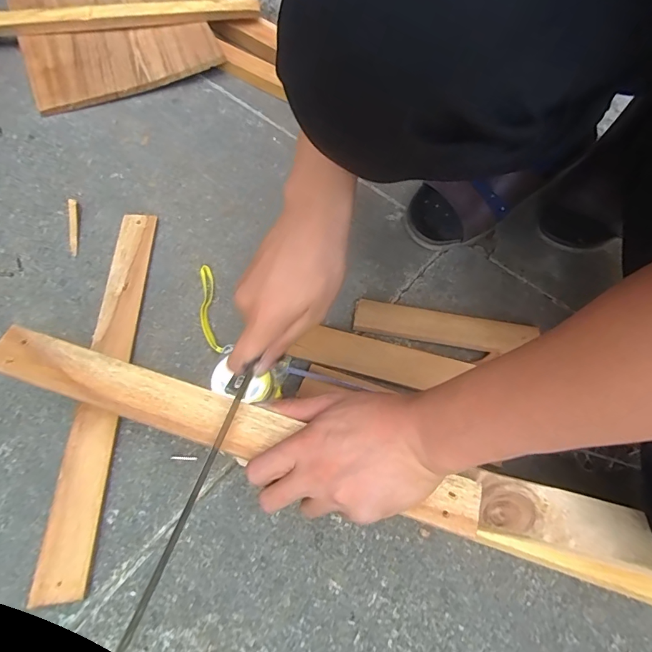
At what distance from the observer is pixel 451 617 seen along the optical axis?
345 mm

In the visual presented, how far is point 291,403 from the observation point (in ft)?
1.096

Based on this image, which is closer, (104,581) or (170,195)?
(104,581)

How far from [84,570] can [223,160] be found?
50.5cm

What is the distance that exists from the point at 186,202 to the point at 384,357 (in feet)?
1.094

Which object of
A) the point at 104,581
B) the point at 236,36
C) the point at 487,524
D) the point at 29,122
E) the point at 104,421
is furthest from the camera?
the point at 236,36

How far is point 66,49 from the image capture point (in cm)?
68.5

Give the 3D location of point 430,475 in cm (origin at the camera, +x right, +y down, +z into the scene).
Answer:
(7.2, 10.3, 29.0)

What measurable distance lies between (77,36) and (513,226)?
0.754 meters

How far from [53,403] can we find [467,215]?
0.508 metres

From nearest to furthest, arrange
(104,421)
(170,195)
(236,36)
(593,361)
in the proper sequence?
(593,361) → (104,421) → (170,195) → (236,36)

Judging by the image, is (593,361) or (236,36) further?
(236,36)

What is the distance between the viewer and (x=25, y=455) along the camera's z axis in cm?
39.5

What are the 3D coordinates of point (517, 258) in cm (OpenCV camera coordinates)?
(24.1, -8.5, 53.3)

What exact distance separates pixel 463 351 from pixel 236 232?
30.9cm

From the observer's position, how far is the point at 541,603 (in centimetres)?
35.3

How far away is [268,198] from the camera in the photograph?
564 mm

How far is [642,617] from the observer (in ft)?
1.155

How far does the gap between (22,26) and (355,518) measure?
0.893 m

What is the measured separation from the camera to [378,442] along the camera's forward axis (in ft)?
0.951

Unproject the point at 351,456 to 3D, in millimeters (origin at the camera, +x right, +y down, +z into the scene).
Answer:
(18, 89, 289)

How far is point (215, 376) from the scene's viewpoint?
1.327 feet

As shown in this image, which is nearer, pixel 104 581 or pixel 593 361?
pixel 593 361
